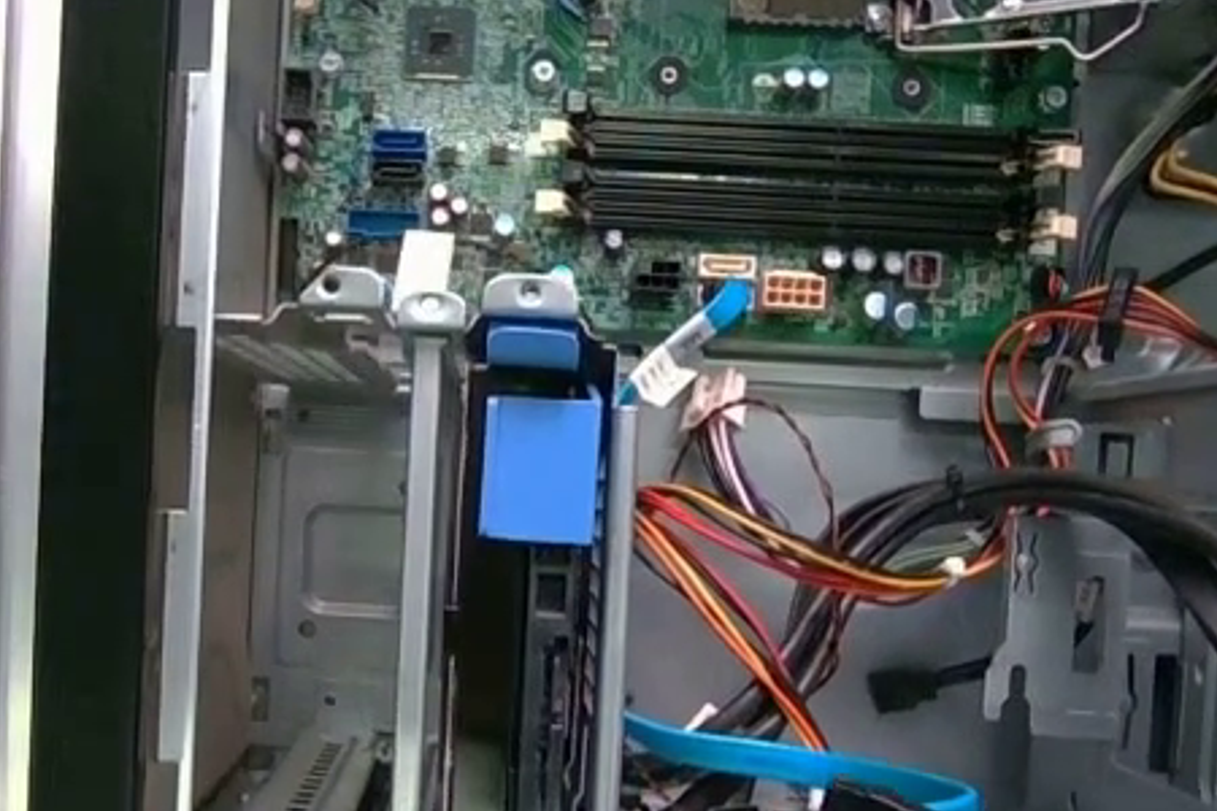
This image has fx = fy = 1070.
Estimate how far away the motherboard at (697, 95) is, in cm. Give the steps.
Actual size ≈ 24.2 cm
Opposite edges: (285, 95), (1075, 95)
Apparent size = 1075 - 285 = 790 px
Distance from the camera = focal length · actual size / apparent size = 1070 · 24.2 / 790 = 32.8 cm
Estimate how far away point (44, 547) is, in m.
0.180
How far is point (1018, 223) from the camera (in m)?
0.318
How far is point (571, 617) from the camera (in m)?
0.199
